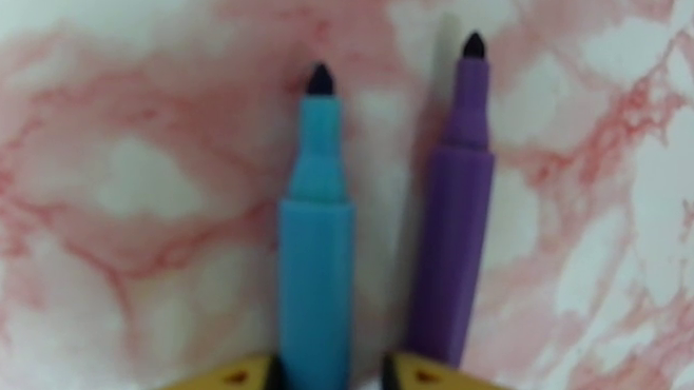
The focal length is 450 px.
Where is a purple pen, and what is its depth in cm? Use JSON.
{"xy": [456, 248], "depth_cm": 8.9}
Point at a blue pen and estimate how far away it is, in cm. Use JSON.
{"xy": [314, 248], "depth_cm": 8.0}
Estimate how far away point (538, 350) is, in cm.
11.6
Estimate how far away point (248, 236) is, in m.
0.090
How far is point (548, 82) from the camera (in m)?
0.107
